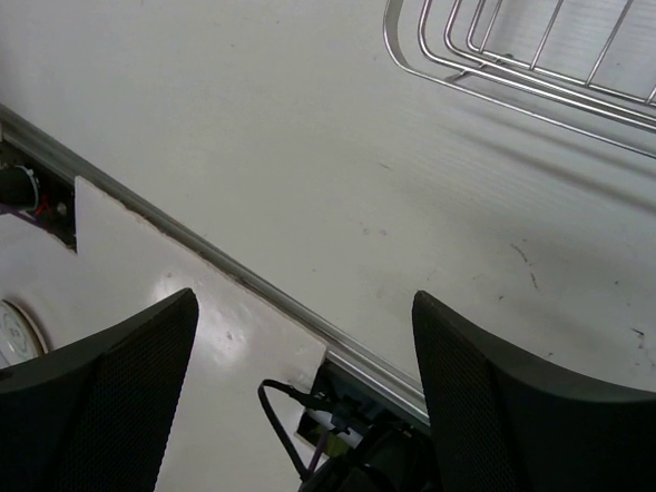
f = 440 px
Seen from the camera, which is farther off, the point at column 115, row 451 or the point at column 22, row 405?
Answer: the point at column 115, row 451
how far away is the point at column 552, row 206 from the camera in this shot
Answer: 28.0 cm
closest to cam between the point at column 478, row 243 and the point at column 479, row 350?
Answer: the point at column 479, row 350
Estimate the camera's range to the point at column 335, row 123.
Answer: 34.8 cm
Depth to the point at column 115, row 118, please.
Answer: 49.6 cm
